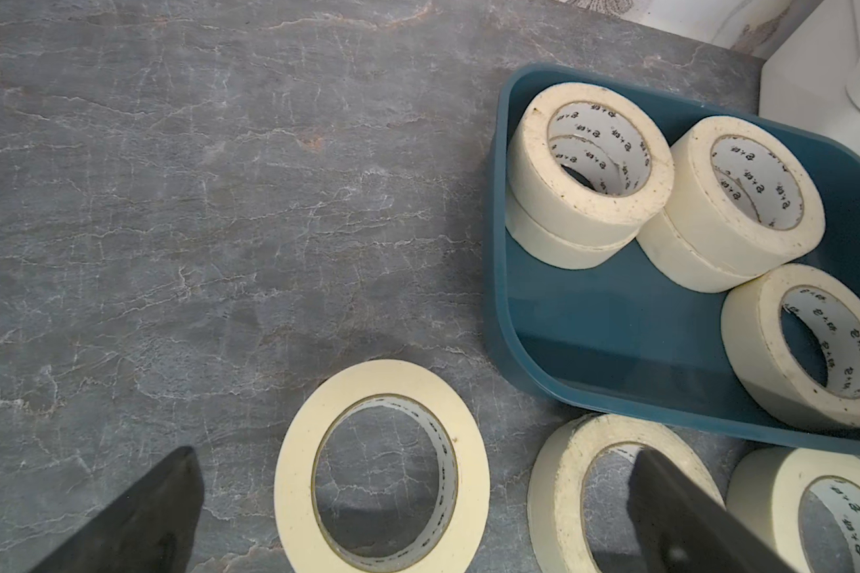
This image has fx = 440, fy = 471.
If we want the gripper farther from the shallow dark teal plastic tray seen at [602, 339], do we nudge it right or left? left
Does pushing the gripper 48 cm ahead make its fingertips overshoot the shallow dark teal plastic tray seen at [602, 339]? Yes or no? yes
